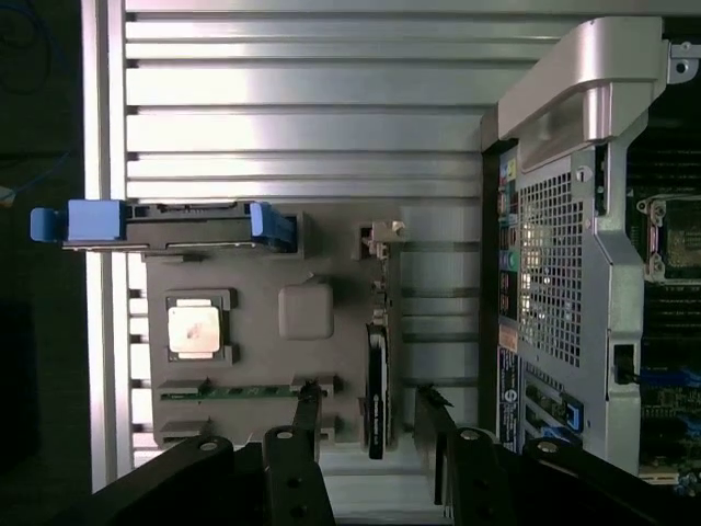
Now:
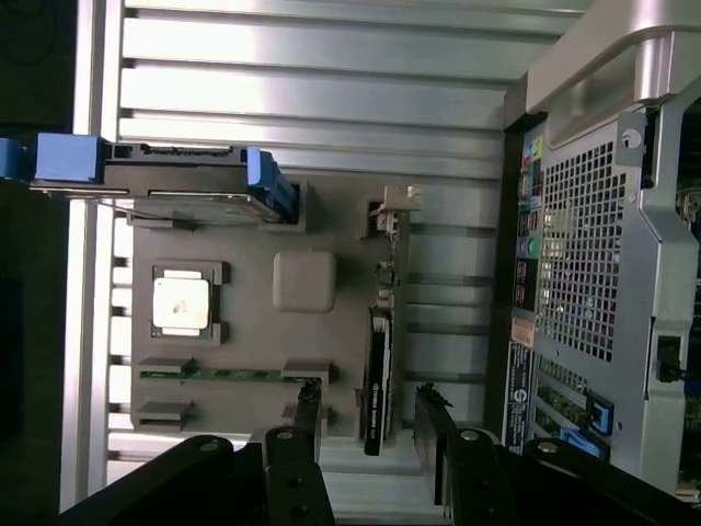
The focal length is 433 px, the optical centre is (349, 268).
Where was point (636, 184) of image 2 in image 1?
[591, 212]
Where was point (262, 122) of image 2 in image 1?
[258, 156]
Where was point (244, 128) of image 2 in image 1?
[243, 163]
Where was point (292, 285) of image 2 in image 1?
[296, 317]
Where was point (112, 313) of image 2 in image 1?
[130, 341]
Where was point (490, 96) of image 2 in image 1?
[467, 121]
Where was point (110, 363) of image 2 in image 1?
[131, 387]
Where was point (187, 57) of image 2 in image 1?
[186, 101]
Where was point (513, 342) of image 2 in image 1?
[501, 347]
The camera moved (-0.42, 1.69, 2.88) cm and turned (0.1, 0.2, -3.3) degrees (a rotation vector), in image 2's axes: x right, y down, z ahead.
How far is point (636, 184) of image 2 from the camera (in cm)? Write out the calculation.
In image 1: (591, 212)
Lens distortion: small
Corrected for the turn = (591, 212) rotated by (-0.1, -0.2, 3.3) degrees = (592, 227)
Parallax in x = 592 − 636 = -44 px
Pixels from centre = 592 − 349 = 243 px
Depth = (focal length × move right − pixels from centre × move ahead) / parallax = (433 × (-0.42) − 243 × 2.88) / (-44) = (-181.86 − 699.84) / (-44) = -881.7 / (-44) = 20.0 cm
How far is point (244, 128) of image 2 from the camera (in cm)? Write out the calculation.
In image 1: (243, 163)
Lens distortion: small
Corrected for the turn = (243, 163) rotated by (-0.1, -0.2, 3.3) degrees = (248, 158)
Parallax in y = 158 − 128 = 30 px
Pixels from centre = 158 − 268 = -110 px
Depth = (focal length × move down − pixels from centre × move ahead) / parallax = (433 × 1.69 − (-110) × 2.88) / 30 = (731.77 − (-316.8)) / 30 = 1048.57 / 30 = 35.0 cm
